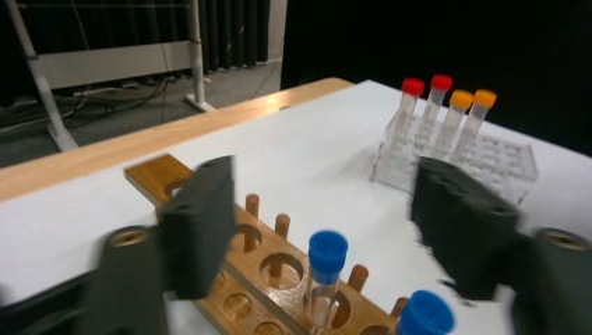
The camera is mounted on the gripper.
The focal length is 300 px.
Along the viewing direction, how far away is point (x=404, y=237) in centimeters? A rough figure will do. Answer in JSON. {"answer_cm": 31}
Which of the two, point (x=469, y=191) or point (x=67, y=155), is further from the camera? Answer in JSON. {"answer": "point (x=67, y=155)"}
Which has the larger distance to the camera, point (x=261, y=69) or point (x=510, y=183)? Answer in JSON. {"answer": "point (x=261, y=69)"}
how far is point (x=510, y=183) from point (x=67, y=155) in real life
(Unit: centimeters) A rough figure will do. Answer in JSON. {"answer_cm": 52}
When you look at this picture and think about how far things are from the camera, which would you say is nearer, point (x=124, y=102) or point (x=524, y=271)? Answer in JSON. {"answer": "point (x=524, y=271)"}
